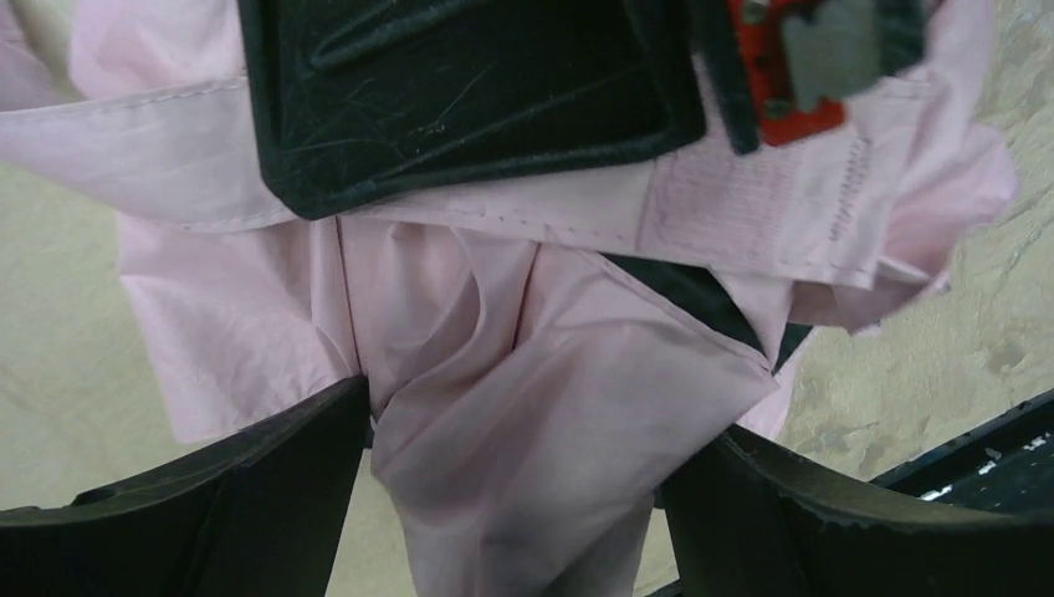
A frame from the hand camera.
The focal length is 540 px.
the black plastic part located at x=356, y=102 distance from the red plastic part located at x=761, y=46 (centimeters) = 5.9
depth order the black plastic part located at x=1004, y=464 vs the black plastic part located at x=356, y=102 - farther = black plastic part located at x=1004, y=464
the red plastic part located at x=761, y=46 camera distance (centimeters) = 4.6
